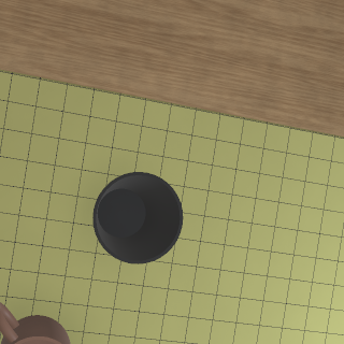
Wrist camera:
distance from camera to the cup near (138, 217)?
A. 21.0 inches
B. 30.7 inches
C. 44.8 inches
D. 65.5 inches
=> A
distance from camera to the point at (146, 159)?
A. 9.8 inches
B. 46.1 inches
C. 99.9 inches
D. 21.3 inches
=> D
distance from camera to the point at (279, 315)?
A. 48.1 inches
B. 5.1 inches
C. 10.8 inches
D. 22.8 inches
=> D
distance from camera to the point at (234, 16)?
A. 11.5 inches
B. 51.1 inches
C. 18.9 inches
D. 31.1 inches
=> B
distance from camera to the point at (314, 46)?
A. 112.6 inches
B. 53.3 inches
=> B
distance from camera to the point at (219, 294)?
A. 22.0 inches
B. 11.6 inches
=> A
